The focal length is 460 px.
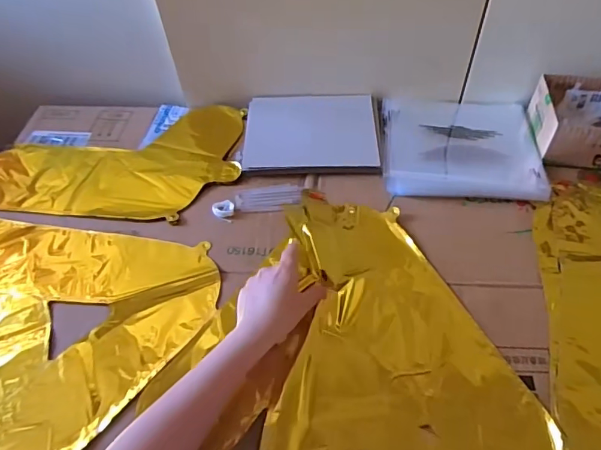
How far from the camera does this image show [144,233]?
612mm

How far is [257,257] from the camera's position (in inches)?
23.00

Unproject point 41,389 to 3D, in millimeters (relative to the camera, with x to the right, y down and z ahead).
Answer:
(-272, 173, 486)

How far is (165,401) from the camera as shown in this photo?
0.408 metres

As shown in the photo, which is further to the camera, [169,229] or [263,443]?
[169,229]

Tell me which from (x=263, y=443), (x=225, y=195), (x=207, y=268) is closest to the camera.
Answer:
(x=263, y=443)

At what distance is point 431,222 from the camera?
0.608 meters

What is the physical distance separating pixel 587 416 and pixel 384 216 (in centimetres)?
30.8

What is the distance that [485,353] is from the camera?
19.22 inches

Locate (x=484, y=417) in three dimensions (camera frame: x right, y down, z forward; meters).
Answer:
(0.182, 0.191, 0.450)

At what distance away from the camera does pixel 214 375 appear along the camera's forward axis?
0.428 metres

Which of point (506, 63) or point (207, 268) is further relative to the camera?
point (506, 63)

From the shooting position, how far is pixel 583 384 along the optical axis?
467 mm

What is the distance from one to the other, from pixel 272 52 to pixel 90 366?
0.520 m

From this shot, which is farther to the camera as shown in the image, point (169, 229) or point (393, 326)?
point (169, 229)

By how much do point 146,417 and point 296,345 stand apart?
0.557ft

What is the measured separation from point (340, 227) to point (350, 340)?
152 mm

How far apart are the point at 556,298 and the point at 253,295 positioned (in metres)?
0.346

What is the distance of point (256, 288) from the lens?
18.83 inches

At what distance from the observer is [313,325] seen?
1.693 feet

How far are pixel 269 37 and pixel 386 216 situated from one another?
34.2 cm

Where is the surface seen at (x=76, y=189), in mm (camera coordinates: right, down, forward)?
(-326, -52, 674)

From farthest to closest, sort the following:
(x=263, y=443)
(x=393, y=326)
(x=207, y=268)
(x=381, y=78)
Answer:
(x=381, y=78) → (x=207, y=268) → (x=393, y=326) → (x=263, y=443)
